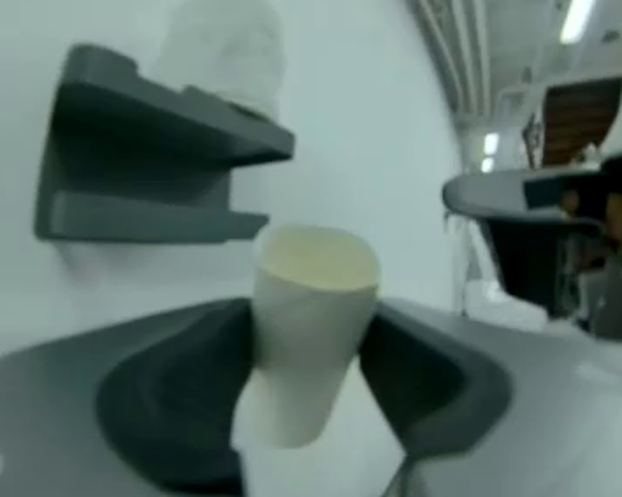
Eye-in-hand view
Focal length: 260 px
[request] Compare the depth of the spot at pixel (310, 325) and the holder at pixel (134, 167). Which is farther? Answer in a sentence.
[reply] The holder is further away.
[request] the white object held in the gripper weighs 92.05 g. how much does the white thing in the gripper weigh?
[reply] 92.05 g
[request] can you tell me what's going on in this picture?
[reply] a gripper is holding a white, cup-like object near a dark grey rack against a white surface, with a blurry room and ceiling lights in the background.
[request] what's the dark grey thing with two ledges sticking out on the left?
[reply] it looks like a grey rack or holder with two ledges.
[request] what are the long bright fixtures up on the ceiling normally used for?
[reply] lighting up the room
